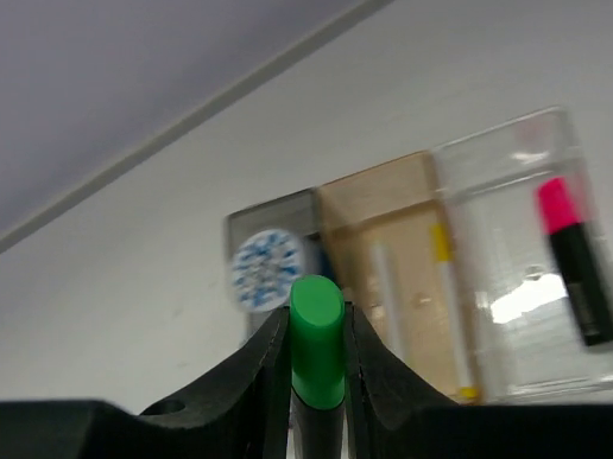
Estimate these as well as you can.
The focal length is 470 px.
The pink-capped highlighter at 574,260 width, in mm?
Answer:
23 millimetres
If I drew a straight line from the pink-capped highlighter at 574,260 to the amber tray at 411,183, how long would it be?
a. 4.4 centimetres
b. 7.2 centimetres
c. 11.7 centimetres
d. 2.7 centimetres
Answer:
c.
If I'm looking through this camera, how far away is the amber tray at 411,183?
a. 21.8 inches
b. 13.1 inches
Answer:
b.
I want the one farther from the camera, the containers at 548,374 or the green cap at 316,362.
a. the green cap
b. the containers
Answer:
b.
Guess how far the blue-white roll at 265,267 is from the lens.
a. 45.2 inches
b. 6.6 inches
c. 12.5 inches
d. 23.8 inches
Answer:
c.
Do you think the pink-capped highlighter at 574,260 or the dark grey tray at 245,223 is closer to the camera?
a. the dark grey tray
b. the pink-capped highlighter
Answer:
b.
